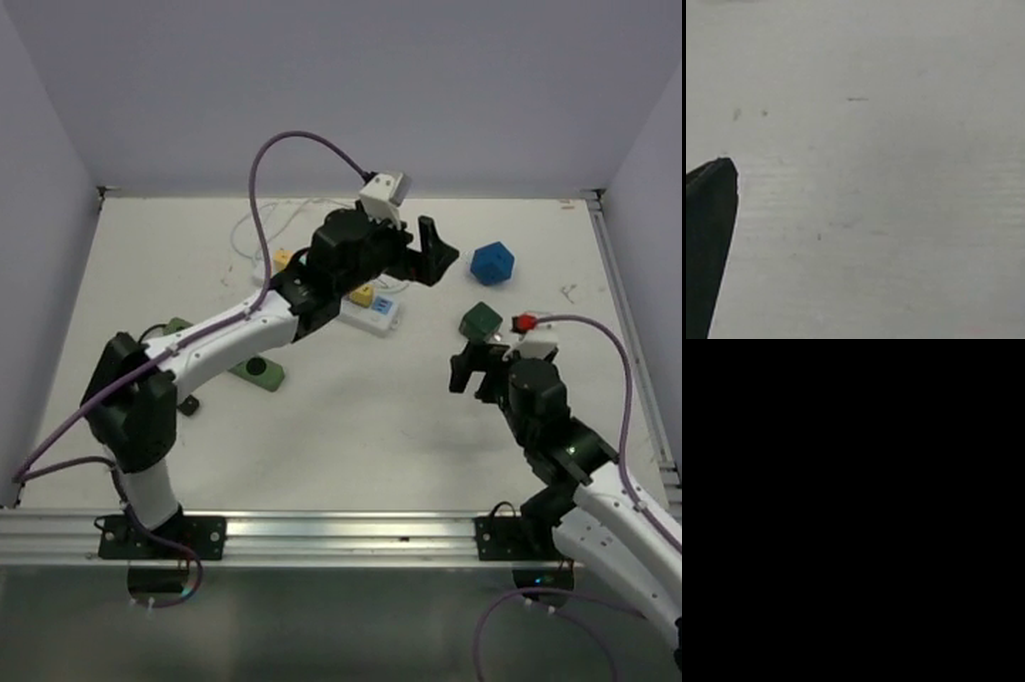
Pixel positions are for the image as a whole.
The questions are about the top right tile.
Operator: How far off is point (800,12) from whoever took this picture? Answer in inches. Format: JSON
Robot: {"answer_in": 12.9}
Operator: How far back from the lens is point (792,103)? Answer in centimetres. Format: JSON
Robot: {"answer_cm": 31.8}
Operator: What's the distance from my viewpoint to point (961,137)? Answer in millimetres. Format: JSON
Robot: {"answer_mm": 286}
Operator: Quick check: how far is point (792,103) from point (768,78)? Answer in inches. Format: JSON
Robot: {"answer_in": 0.7}
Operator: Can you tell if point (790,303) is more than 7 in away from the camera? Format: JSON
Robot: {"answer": true}
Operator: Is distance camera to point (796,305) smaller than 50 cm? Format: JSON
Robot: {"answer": true}
